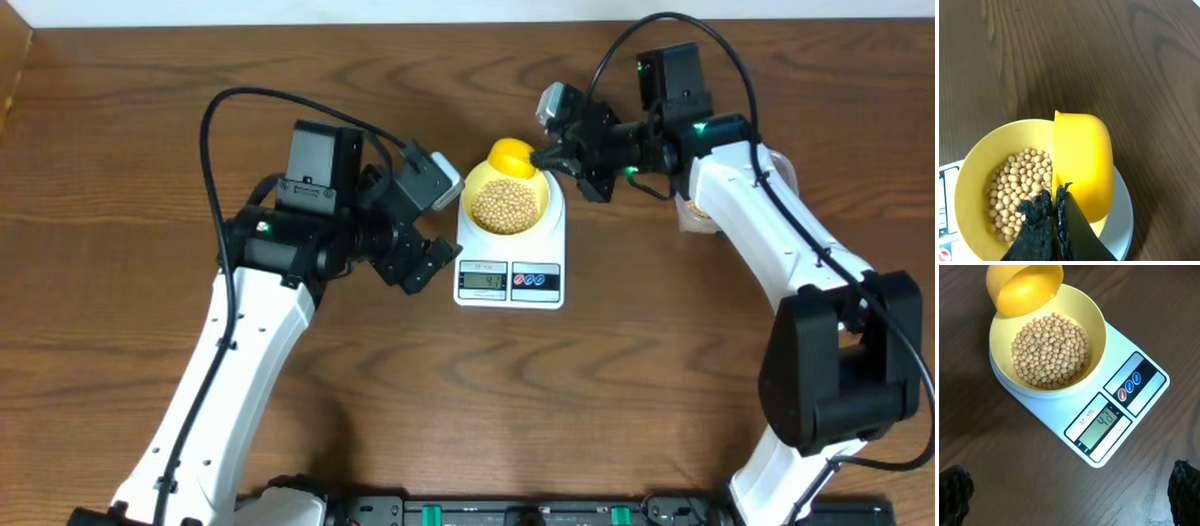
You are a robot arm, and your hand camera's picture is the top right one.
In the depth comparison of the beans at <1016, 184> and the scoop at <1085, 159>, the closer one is the scoop.
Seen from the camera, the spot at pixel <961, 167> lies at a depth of 183 mm.
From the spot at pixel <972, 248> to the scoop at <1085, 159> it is 110 mm.
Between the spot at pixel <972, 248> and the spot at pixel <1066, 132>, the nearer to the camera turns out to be the spot at pixel <1066, 132>.
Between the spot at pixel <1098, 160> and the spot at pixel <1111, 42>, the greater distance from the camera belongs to the spot at pixel <1111, 42>.
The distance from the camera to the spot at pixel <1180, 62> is 353 mm.
